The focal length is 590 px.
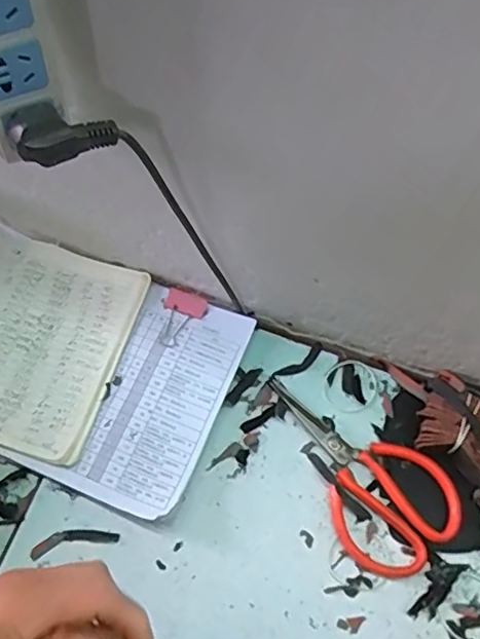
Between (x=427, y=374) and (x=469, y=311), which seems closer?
(x=469, y=311)

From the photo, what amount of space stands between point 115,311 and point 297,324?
177 mm

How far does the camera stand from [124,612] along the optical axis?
0.962 ft

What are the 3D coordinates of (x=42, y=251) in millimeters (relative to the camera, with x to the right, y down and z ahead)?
(-203, -70, 591)

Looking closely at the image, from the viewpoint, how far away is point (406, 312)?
51.2 centimetres

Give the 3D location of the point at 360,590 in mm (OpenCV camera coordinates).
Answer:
(96, 220, 495)

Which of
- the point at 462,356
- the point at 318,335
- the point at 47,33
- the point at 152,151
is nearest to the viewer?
the point at 47,33

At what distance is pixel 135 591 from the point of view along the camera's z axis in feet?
1.563

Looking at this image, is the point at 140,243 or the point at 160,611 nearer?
the point at 160,611

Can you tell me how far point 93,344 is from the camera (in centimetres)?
55.4

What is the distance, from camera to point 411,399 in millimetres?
568

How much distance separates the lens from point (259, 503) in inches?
20.44

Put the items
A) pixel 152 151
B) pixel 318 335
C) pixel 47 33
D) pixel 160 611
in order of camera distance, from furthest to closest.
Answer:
1. pixel 318 335
2. pixel 160 611
3. pixel 152 151
4. pixel 47 33

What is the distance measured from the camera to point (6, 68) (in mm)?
322

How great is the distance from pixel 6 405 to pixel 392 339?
35.4 centimetres

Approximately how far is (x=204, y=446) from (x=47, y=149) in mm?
291

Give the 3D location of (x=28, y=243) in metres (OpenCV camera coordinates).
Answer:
(-0.222, -0.079, 0.601)

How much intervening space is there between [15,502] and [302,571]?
251 millimetres

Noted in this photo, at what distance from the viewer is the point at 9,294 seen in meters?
0.561

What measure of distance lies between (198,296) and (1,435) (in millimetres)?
227

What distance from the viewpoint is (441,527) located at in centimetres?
51.9

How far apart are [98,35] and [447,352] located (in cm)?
38.1

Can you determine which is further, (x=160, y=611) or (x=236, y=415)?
(x=236, y=415)
